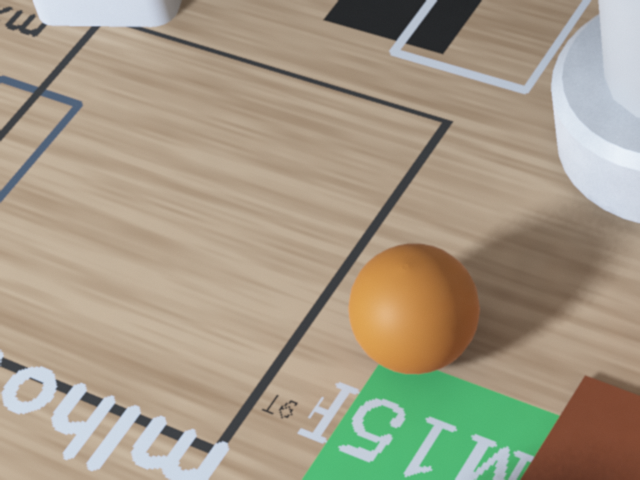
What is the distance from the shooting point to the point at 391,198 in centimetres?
68.9

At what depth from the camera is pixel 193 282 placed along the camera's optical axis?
26.70 inches

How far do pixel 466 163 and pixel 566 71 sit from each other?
5.3cm

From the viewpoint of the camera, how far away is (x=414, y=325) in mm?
605

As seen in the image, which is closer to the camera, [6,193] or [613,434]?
[613,434]

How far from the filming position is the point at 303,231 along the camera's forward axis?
685mm

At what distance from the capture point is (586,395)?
615 millimetres

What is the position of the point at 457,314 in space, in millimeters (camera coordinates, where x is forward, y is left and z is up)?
(609, -44, -24)

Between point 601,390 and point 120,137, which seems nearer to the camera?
point 601,390

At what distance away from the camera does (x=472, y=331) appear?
2.028 feet

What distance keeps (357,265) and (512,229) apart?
0.056 metres

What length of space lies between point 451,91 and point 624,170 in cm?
10.0

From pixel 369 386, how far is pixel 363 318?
0.106 feet

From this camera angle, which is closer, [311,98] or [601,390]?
[601,390]

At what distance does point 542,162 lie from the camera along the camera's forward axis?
0.688 metres

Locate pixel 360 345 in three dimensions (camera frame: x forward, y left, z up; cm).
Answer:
(62.6, -1.3, -3.4)

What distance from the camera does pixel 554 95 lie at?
0.664m
